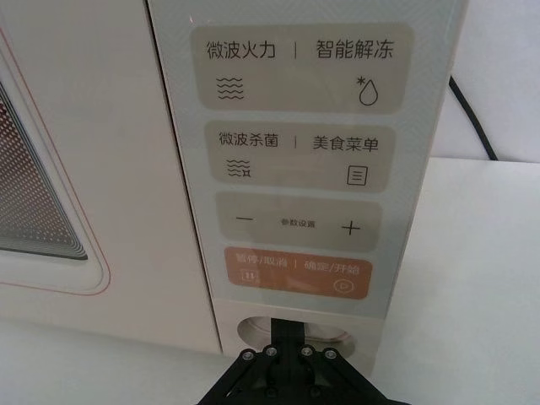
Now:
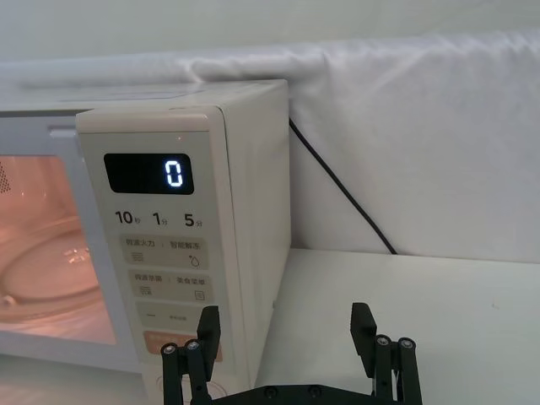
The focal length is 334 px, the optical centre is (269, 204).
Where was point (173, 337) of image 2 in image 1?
[281, 257]
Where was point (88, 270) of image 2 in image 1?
hidden
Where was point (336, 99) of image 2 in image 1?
out of view
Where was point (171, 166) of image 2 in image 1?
out of view
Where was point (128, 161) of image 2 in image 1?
out of view
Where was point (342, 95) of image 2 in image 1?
out of view
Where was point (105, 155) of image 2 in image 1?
out of view
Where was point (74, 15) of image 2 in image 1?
out of view
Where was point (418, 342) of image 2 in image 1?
out of view
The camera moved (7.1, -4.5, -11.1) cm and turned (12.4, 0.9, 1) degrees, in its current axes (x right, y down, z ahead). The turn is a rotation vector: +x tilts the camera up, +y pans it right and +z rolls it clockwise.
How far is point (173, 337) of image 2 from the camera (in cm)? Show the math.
Same point in image 1: (281, 257)
Lens distortion: small
With the camera's turn undone = (281, 257) rotated by (-12.4, -0.9, -1) degrees = (278, 335)
Disparity in x = 278 - 173 = 105 px
Pixels from centre = 278 - 269 = 9 px
Depth = (focal length · move right - pixels from centre · move ahead) / disparity = (334 · 7.1 - 9 · (-11.1)) / 105 = (2371.4 - (-99.9)) / 105 = 2471.3 / 105 = 23.5 cm
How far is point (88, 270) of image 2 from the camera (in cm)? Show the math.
Same point in image 1: hidden, so can't triangulate
Depth by eye ≈ 39.2 cm
